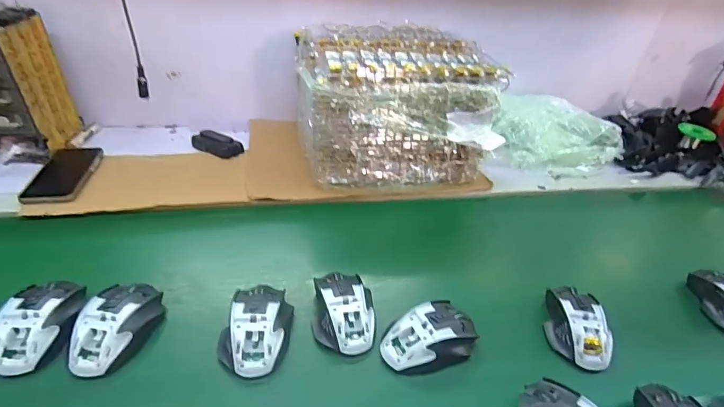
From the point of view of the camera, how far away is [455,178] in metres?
0.76

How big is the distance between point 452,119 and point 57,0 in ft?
2.36

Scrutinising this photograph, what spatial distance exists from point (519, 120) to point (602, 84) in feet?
1.33

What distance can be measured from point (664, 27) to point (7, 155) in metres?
1.39

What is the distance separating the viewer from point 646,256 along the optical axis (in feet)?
3.87

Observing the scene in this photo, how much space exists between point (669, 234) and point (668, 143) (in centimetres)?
31.1

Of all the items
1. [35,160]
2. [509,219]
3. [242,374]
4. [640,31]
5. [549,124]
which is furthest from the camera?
[509,219]

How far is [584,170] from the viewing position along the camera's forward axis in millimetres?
872

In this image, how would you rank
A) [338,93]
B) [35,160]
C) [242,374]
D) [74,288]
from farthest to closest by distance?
[35,160] > [338,93] > [74,288] > [242,374]

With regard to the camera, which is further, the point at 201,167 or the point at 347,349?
the point at 201,167

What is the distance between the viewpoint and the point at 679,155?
0.90 meters

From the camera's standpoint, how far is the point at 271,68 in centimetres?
87.2

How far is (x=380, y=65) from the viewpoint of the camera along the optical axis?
0.65m

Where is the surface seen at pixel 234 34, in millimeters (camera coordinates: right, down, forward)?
(-245, -326, 814)

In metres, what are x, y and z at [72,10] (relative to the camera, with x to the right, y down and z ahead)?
(-0.516, -0.344, 0.756)

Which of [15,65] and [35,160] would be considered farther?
[35,160]

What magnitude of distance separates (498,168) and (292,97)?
467 millimetres

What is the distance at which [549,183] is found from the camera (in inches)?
32.68

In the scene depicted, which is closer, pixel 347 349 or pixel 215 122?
pixel 347 349

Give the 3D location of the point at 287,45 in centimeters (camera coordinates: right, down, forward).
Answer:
(-15.6, -33.3, 88.9)

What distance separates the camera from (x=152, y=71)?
0.82 metres

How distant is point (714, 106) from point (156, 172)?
129.7cm

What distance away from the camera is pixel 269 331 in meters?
0.45
